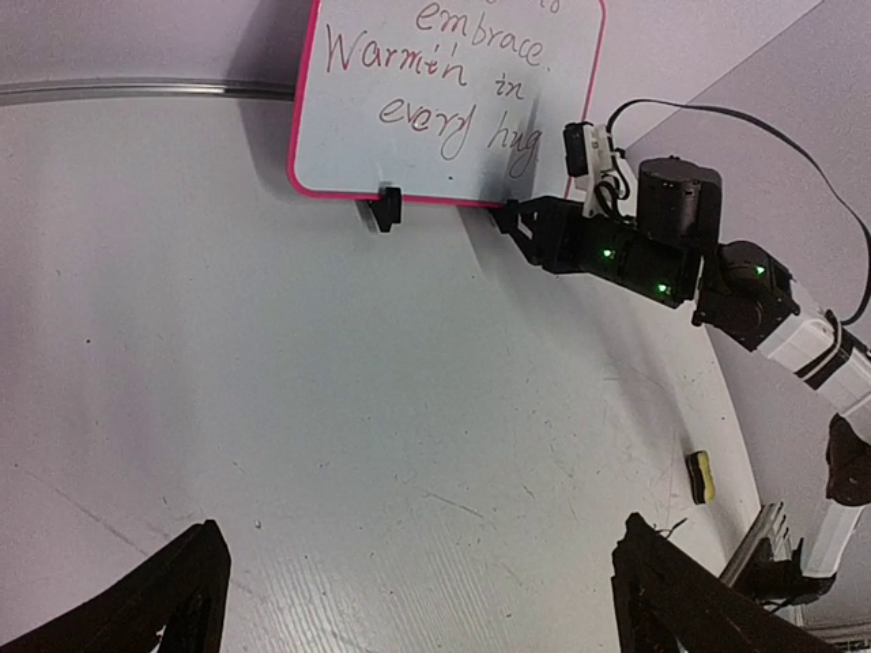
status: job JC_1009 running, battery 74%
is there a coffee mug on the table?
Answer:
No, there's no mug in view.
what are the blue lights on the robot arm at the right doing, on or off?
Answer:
They're on, but they're green, not blue.
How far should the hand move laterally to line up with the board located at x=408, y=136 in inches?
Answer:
Something like 0.6 inches to the left.
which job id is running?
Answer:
The running job is JC_1009.
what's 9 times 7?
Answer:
63
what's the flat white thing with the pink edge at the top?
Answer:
It's a small whiteboard with handwriting on it.
